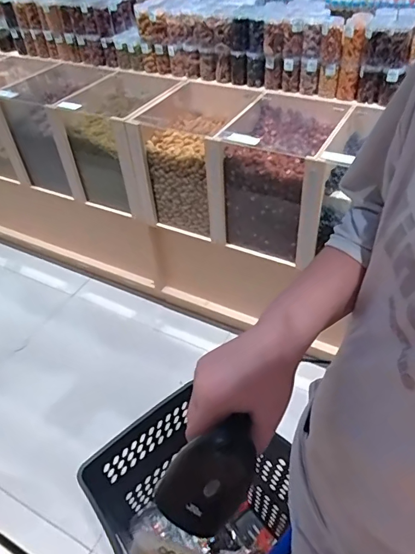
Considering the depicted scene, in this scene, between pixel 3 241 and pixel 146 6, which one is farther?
pixel 3 241

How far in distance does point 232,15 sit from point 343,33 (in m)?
0.461

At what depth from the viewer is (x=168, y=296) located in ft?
6.775

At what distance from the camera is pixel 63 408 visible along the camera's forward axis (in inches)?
70.86

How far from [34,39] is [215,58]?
100.4 centimetres

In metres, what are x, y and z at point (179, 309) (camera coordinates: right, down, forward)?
(-0.136, 0.156, 2.099)

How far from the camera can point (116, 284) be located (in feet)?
7.381

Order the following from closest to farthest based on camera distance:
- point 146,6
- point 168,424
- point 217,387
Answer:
point 217,387
point 168,424
point 146,6

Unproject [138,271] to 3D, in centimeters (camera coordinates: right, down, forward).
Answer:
(-32.6, -2.8, 202.8)

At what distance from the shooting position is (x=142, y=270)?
6.600 feet

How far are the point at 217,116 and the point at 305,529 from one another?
162.6 cm

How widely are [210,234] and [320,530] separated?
4.118 feet

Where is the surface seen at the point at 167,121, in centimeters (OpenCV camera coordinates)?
(-15.2, -59.1, 161.5)

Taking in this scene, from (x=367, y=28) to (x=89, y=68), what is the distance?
1318 millimetres

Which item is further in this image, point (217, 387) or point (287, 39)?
point (287, 39)

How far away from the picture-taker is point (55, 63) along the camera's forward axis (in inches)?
80.69

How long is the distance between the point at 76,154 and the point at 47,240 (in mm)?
660

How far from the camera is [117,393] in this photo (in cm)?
185.8

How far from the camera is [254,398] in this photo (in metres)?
0.371

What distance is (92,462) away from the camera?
3.430ft

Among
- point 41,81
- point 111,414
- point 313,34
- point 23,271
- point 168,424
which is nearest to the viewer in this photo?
point 168,424

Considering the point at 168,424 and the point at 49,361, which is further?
the point at 49,361

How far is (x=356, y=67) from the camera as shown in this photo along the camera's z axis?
138.4 centimetres
